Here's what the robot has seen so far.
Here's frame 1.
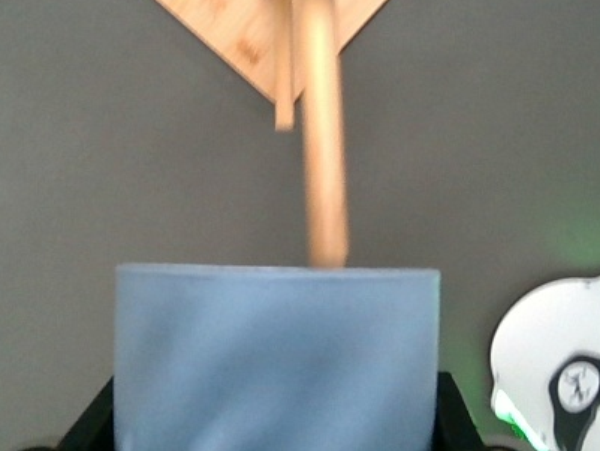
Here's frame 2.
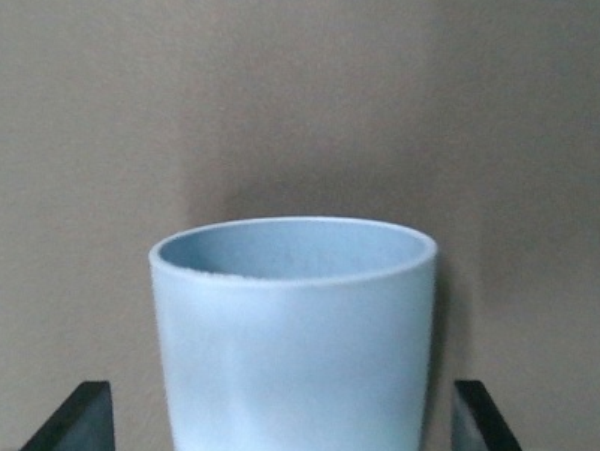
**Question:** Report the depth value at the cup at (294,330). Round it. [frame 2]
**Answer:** 14 cm

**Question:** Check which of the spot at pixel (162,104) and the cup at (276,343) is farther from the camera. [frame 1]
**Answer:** The spot at pixel (162,104)

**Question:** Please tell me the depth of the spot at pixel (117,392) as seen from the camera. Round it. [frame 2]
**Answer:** 21 cm

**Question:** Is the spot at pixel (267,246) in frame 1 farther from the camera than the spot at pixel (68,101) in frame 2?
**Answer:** Yes

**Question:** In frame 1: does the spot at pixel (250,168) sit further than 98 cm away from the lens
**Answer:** No

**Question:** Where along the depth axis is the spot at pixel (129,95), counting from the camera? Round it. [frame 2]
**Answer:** 20 cm

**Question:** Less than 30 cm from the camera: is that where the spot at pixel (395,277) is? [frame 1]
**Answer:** Yes

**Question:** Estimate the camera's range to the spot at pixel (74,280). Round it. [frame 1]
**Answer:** 51 cm

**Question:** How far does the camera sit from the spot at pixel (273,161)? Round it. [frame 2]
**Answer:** 20 cm

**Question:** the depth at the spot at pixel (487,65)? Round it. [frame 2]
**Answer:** 19 cm

